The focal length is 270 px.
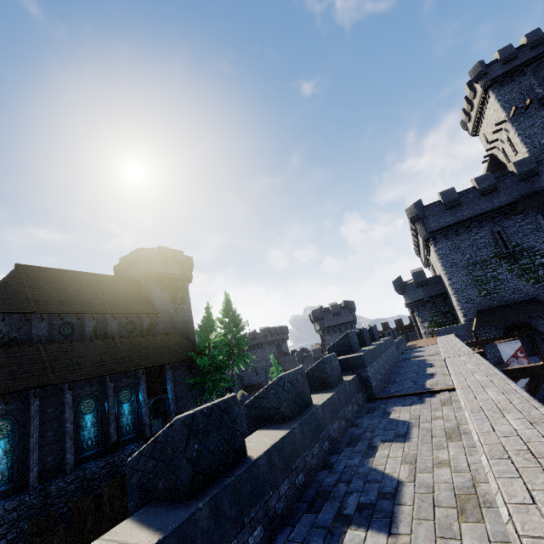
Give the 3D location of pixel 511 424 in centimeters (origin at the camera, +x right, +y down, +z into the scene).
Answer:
(305, 195, 347)

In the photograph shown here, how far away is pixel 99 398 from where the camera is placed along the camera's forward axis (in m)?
21.7

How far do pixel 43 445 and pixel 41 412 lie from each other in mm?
2095

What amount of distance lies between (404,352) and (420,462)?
19.9 meters

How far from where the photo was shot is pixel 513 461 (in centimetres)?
270

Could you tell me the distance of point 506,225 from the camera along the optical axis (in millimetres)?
25016

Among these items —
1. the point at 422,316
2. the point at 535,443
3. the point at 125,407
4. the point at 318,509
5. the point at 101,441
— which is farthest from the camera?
the point at 422,316

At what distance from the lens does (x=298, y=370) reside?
7.07 m

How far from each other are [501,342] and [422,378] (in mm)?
8102

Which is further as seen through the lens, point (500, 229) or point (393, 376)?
point (500, 229)

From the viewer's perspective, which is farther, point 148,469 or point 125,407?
point 125,407

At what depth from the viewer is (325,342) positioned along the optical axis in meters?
43.6

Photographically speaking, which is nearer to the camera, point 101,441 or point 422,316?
point 101,441

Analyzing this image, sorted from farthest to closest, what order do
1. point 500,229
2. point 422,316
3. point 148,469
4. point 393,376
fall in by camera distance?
point 422,316
point 500,229
point 393,376
point 148,469

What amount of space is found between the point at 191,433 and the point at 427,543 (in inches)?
125

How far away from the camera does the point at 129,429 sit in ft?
75.5

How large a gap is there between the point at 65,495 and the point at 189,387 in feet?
42.1

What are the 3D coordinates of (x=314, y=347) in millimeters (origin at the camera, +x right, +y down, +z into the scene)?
(6589, 11780, 42594)

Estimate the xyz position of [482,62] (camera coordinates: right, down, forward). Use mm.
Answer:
(24847, -24746, 32125)

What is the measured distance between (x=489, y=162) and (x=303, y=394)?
4514 centimetres

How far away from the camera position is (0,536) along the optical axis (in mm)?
14859

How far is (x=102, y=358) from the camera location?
2334 cm

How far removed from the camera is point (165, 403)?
86.7ft
